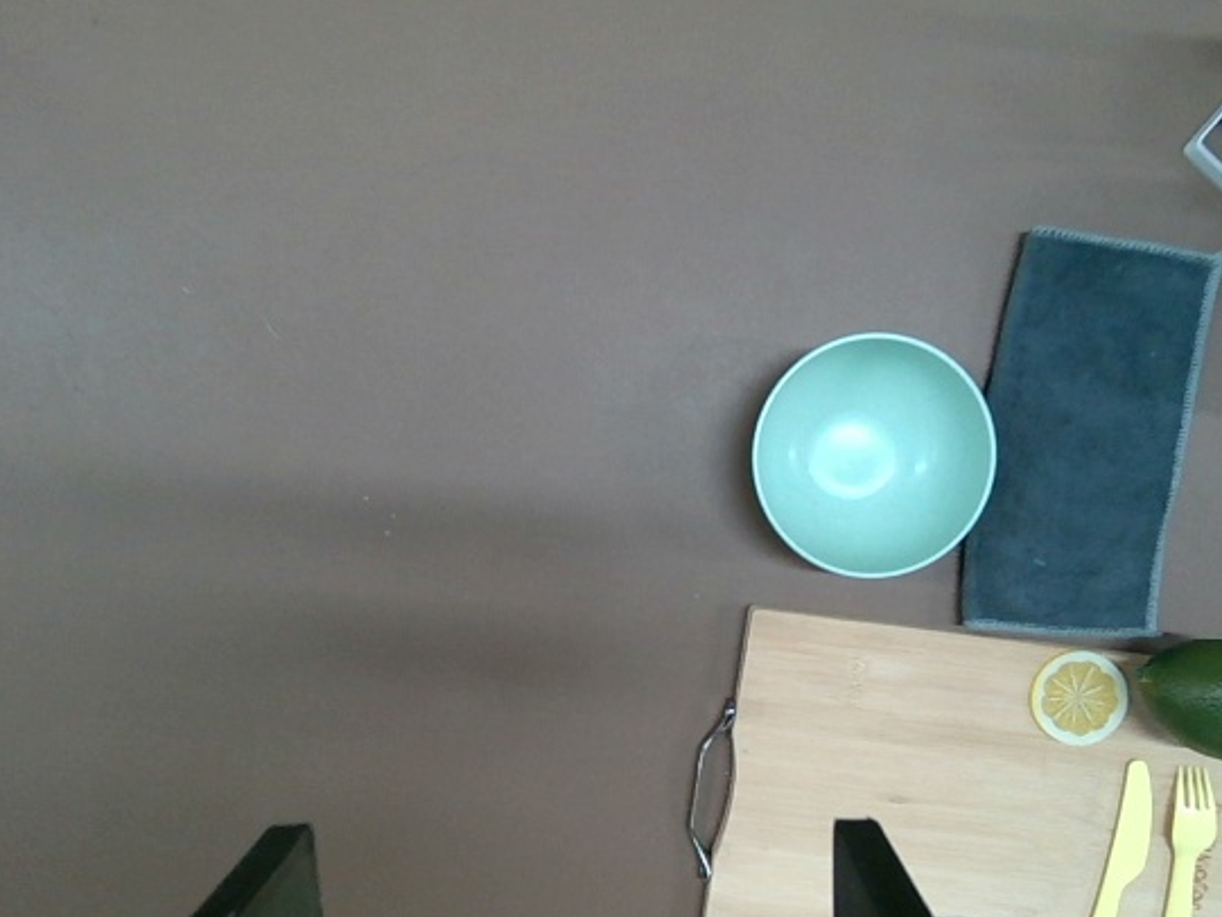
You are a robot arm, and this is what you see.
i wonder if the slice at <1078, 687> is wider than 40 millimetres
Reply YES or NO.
YES
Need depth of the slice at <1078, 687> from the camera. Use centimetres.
approximately 52.7 centimetres
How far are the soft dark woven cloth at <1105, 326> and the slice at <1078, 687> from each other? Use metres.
approximately 0.217 metres
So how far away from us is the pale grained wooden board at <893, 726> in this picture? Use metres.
approximately 0.530 metres
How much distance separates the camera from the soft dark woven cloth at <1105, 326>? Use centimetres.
approximately 51.4 centimetres
